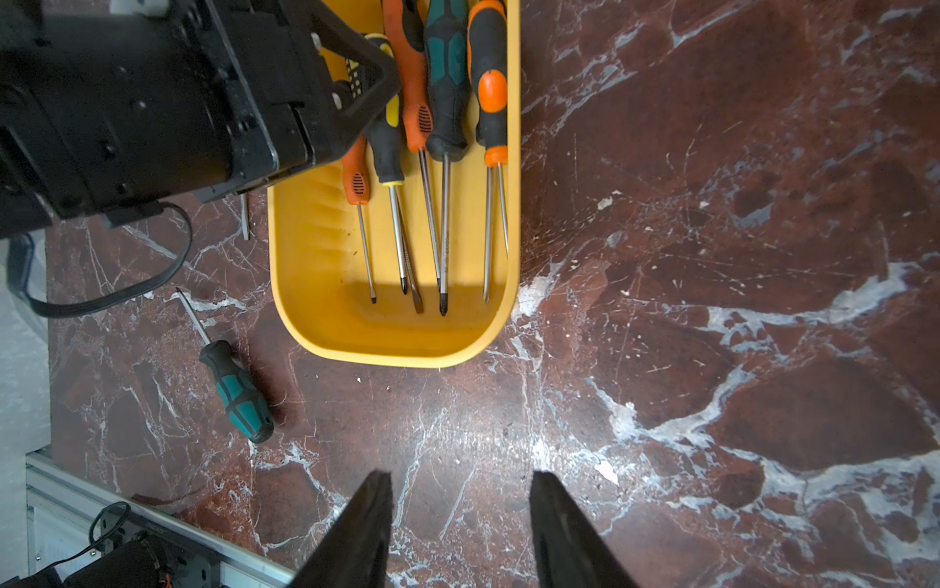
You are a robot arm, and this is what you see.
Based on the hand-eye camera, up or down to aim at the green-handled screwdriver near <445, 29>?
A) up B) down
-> A) up
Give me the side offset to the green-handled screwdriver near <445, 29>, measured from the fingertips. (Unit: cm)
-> left by 1.0 cm
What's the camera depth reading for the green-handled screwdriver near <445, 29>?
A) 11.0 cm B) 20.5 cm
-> B) 20.5 cm
